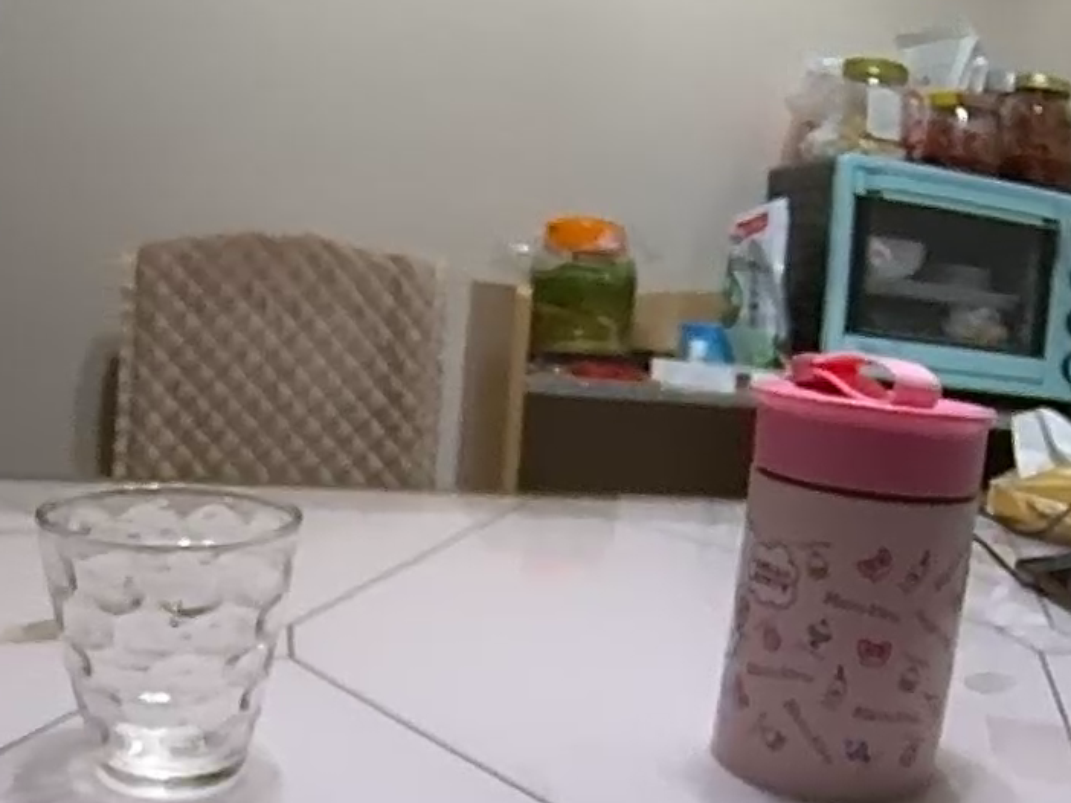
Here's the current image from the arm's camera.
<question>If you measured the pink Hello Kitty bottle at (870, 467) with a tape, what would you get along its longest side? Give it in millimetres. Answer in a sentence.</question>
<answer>The actual length of the pink Hello Kitty bottle at (870, 467) is close to 155 millimetres.</answer>
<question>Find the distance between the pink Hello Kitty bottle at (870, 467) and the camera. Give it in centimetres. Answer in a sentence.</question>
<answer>The pink Hello Kitty bottle at (870, 467) appears at a camera distance of 35.0 centimetres.</answer>
